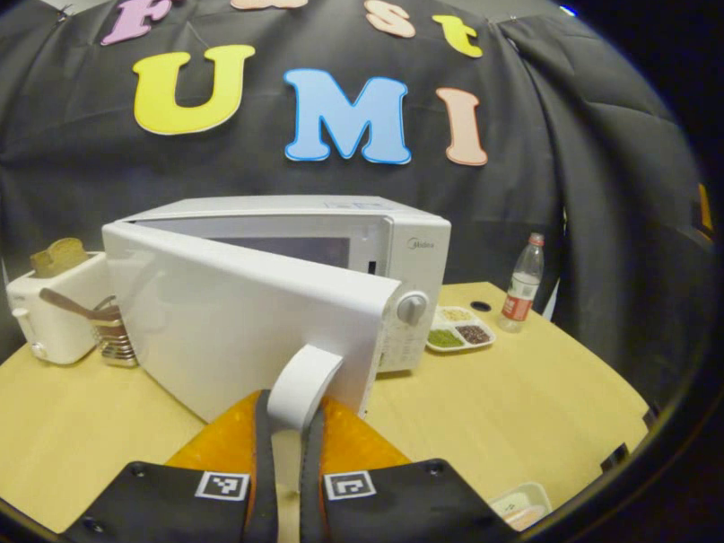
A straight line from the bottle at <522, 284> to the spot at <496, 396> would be 27.5 centimeters long.
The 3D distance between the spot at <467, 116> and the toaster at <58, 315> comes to 123.2 centimeters.
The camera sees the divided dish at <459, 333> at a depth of 57.2 centimeters.
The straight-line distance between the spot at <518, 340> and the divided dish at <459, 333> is 15.5 centimeters.
